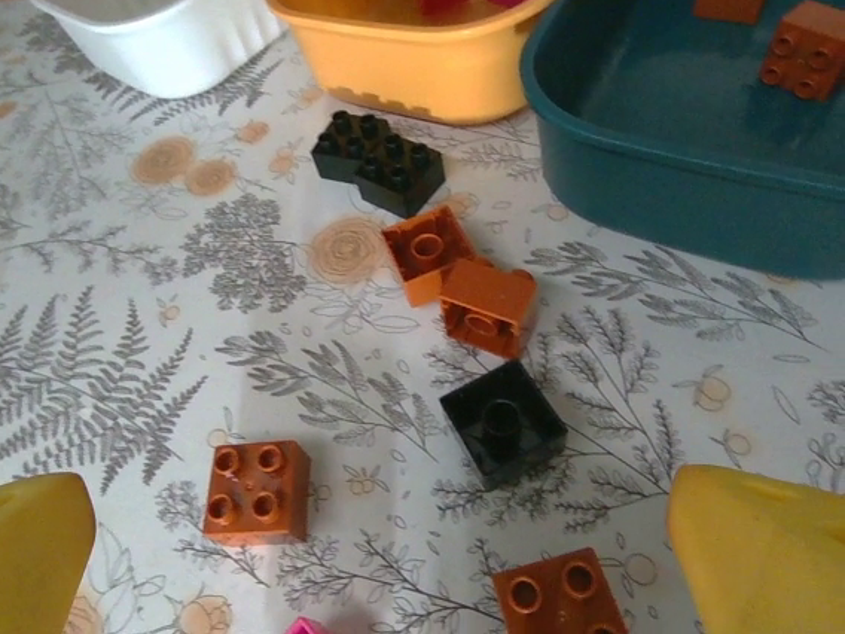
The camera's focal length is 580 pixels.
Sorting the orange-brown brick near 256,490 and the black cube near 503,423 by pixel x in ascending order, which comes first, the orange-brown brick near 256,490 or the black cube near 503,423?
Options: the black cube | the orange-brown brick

the orange-brown brick

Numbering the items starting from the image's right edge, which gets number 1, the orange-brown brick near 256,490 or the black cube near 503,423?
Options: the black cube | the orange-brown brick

the black cube

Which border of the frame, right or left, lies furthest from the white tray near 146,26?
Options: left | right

right

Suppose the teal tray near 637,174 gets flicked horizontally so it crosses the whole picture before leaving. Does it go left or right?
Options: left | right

left

